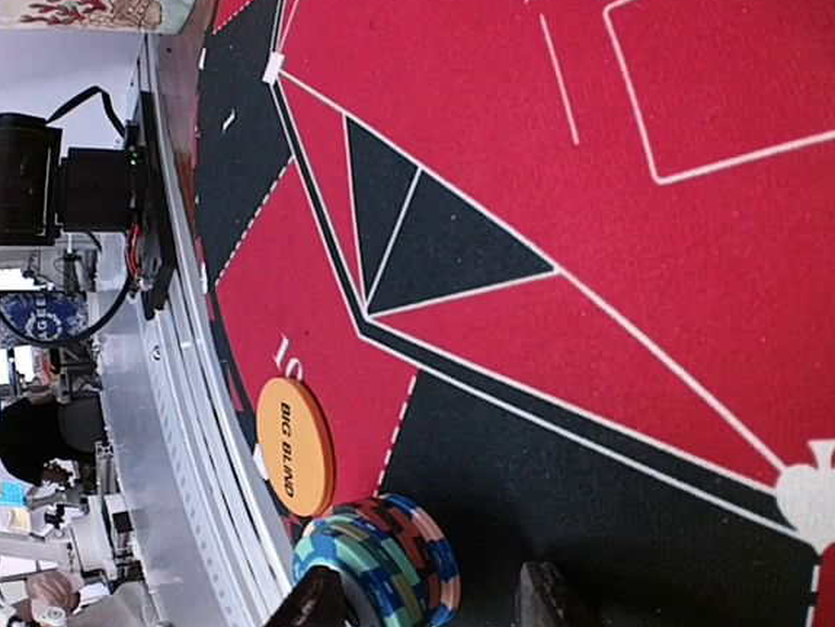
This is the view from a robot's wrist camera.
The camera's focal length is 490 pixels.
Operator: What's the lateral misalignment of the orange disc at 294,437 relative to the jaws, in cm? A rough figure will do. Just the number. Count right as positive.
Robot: -4
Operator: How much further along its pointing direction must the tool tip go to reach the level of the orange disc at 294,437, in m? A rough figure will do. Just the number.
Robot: 0.07
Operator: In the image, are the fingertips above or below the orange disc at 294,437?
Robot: below
